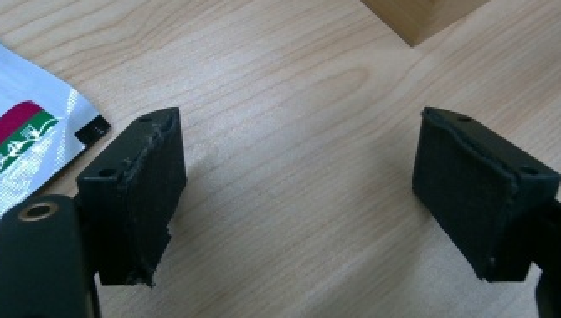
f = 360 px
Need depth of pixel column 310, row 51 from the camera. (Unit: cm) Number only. 12.2
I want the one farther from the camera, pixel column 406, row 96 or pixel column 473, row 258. pixel column 406, row 96
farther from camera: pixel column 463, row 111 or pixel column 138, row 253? pixel column 463, row 111
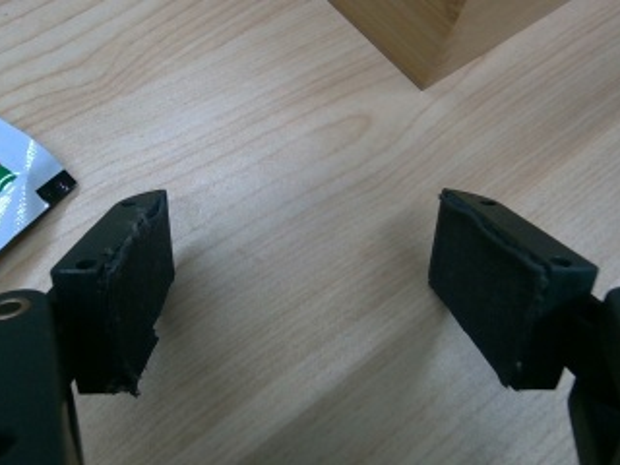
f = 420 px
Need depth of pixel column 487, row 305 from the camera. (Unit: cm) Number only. 7.6
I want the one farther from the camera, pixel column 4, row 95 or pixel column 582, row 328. pixel column 4, row 95
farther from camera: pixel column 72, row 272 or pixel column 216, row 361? pixel column 216, row 361
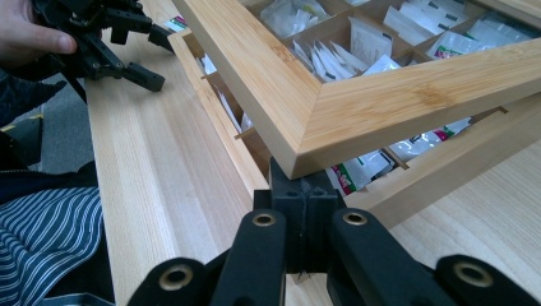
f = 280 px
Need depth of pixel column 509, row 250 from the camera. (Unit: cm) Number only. 18.2
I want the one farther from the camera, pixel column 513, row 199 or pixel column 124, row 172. pixel column 124, row 172
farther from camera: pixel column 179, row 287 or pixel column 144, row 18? pixel column 144, row 18
